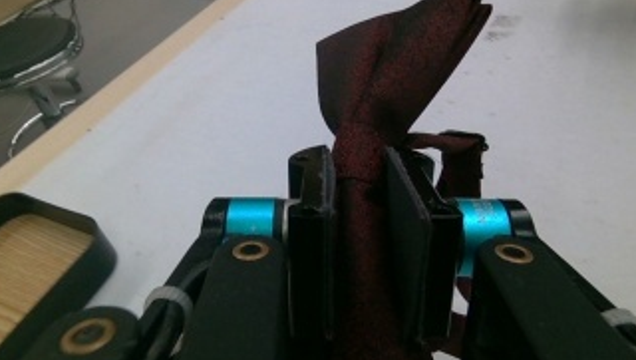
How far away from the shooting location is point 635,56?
0.351 m

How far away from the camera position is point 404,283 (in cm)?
8.6

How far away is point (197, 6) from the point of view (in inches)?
79.24

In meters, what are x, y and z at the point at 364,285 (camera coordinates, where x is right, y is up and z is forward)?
(0.010, -0.021, 0.089)

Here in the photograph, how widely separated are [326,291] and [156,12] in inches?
88.48

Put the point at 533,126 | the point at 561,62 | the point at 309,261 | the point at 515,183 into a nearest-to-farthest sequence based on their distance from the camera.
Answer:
the point at 309,261 → the point at 515,183 → the point at 533,126 → the point at 561,62

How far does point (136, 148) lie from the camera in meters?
0.349

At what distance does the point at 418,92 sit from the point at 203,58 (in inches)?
14.05

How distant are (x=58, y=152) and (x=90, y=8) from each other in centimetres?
218.6

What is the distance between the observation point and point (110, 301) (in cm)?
25.6

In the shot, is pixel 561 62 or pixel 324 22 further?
pixel 324 22

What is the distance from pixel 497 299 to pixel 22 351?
0.818 feet

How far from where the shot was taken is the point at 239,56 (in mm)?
425

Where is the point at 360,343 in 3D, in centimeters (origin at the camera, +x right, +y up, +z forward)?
(0.8, -3.1, 8.4)

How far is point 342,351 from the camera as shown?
0.278 feet

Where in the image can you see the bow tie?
(392, 82)

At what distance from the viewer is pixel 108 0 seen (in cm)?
219.0

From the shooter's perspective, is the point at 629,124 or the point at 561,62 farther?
the point at 561,62
